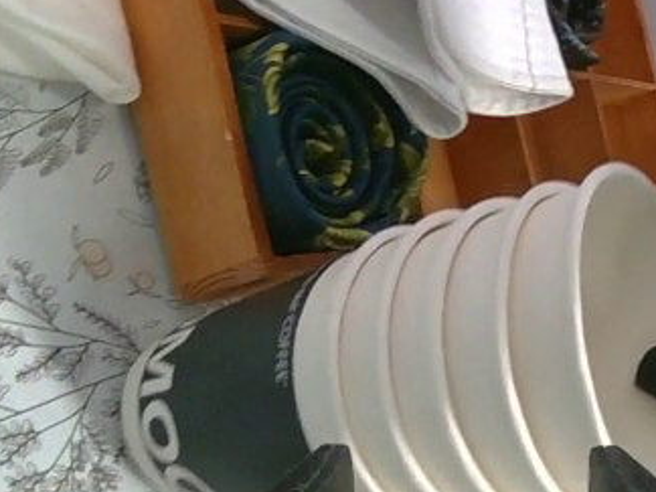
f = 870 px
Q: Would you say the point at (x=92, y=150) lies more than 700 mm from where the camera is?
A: no
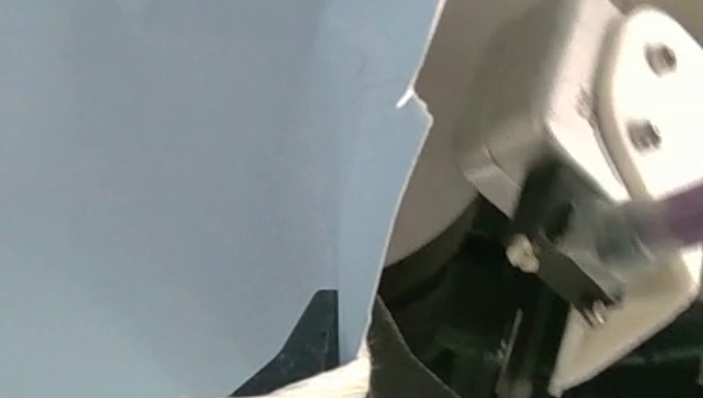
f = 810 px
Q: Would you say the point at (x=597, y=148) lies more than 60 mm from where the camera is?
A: yes
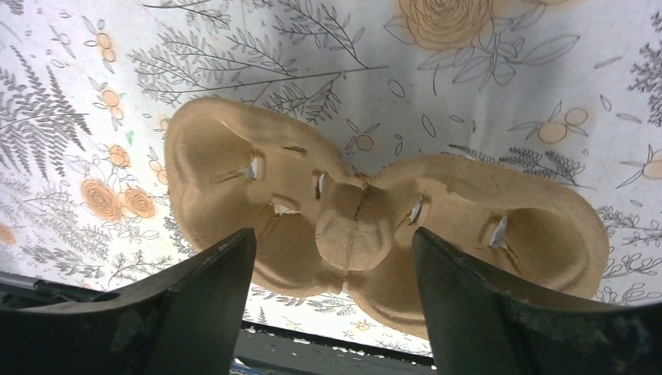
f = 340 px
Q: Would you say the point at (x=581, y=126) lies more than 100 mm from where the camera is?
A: yes
